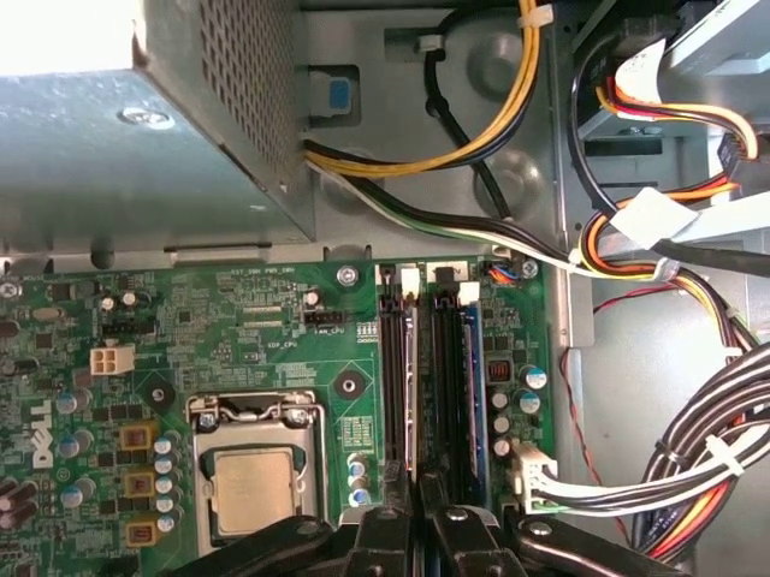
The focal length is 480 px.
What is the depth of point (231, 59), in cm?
8.4
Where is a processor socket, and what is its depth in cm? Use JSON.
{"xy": [253, 488], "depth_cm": 18.2}
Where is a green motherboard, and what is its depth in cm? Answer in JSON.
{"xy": [266, 326], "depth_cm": 19.0}
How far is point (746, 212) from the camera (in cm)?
10.3
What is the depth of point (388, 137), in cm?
20.2
